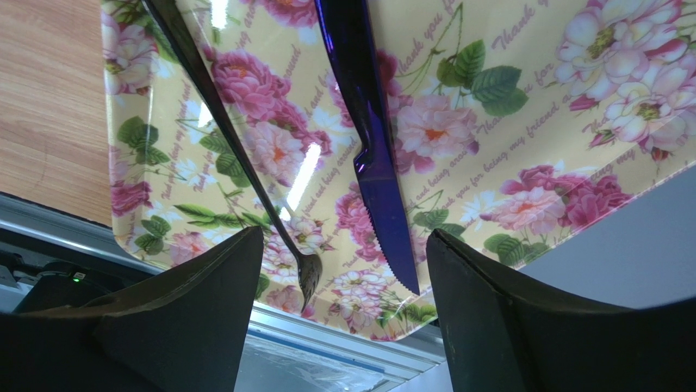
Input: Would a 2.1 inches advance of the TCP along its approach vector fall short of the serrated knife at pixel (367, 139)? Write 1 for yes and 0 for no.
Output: 0
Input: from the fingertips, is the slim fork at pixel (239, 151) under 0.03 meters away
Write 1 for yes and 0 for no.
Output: 0
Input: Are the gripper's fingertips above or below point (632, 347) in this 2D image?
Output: above
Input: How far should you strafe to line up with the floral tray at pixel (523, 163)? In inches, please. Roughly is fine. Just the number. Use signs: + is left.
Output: -3
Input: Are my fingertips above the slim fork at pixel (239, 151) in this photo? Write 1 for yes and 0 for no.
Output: 0
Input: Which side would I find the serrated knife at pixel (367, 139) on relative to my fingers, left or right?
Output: right
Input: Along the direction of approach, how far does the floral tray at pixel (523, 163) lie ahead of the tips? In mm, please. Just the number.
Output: 28
